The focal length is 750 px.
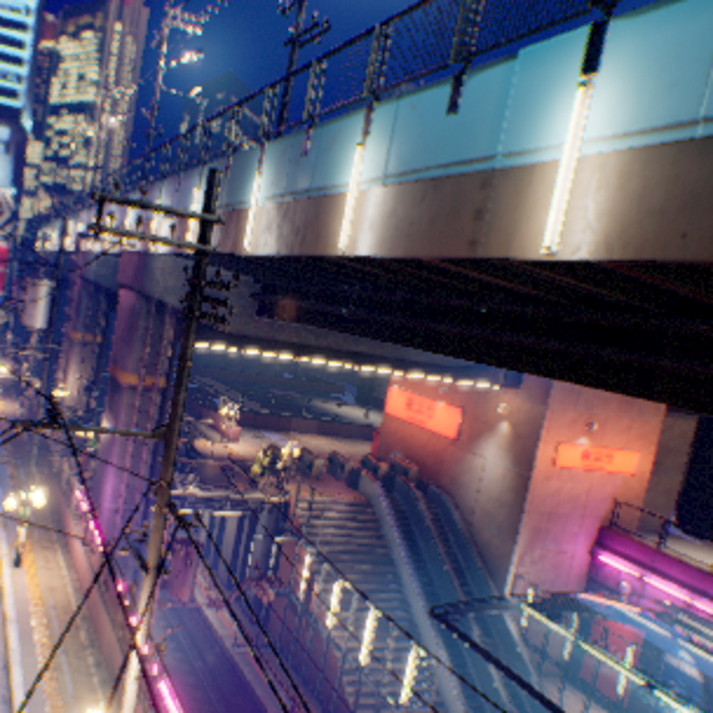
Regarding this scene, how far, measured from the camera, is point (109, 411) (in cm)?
2649

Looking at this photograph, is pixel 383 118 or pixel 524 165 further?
pixel 383 118

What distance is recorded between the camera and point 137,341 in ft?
81.3

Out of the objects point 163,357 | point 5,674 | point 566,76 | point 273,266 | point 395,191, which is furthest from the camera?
point 163,357

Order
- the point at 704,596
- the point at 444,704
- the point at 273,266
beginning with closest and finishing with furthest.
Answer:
the point at 273,266
the point at 444,704
the point at 704,596

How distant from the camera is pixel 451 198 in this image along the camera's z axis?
10.7 m

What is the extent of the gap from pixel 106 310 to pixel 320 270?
2280 cm

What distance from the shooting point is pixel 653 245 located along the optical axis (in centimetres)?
774

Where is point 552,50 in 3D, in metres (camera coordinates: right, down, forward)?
(2.16, -3.51, 9.36)

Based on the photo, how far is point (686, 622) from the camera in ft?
84.7

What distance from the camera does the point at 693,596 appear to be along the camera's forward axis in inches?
1184

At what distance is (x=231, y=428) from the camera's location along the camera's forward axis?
4109 centimetres

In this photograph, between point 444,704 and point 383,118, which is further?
point 444,704

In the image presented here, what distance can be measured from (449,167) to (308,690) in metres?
23.5

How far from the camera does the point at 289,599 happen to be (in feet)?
101

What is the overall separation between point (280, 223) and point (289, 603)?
20263mm

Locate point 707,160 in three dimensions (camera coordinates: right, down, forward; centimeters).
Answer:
(304, -172, 739)

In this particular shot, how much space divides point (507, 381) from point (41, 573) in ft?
69.6

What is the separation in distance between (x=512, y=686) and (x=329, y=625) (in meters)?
8.52

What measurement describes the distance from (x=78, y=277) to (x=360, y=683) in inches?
958

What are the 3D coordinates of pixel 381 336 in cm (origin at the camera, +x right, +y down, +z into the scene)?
(45, -44, 1864)

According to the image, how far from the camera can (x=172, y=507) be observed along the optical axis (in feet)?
35.2

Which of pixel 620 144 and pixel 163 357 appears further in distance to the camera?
pixel 163 357
